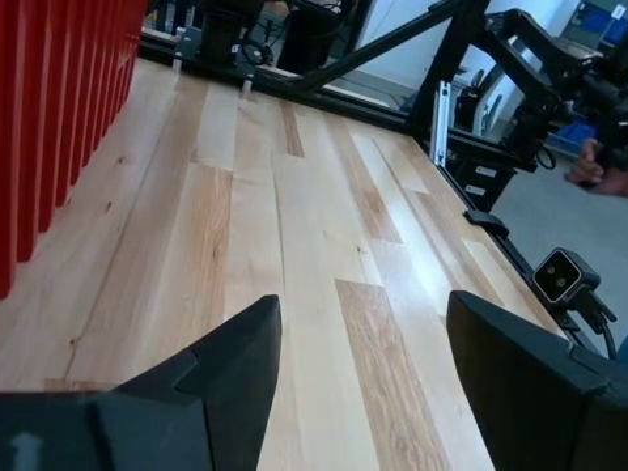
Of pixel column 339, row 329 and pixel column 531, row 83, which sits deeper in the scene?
pixel column 531, row 83
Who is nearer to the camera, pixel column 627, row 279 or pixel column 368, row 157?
pixel column 368, row 157
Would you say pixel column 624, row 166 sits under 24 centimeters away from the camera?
No
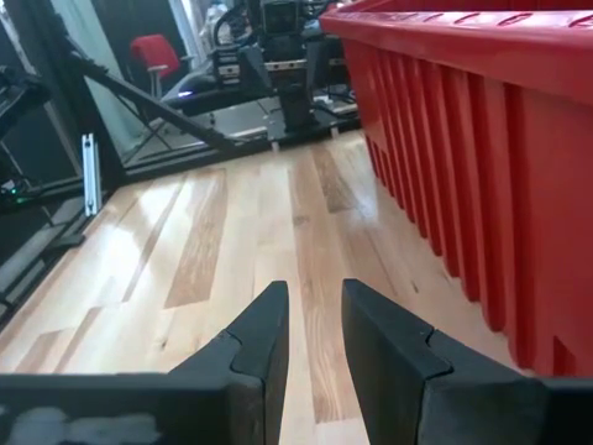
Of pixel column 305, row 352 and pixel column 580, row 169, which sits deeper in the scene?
pixel column 305, row 352
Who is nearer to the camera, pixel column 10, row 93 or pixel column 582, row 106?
pixel column 582, row 106
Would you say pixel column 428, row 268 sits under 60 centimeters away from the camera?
Yes
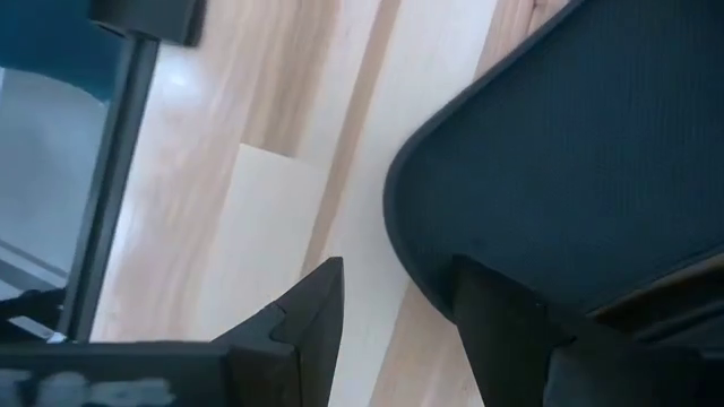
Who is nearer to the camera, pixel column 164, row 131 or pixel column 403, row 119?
pixel column 403, row 119
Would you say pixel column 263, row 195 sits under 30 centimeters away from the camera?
Yes
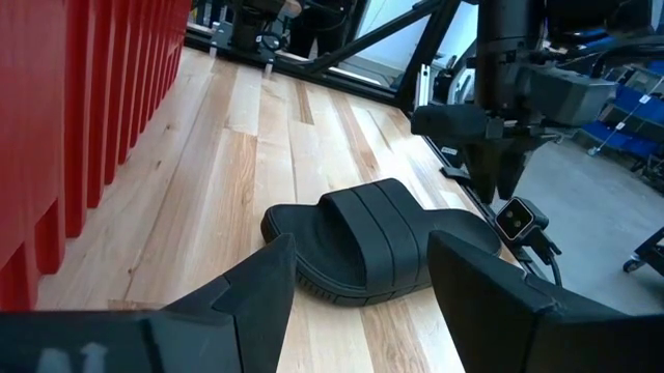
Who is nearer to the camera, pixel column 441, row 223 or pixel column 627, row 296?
pixel column 441, row 223
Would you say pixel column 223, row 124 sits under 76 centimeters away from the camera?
Yes
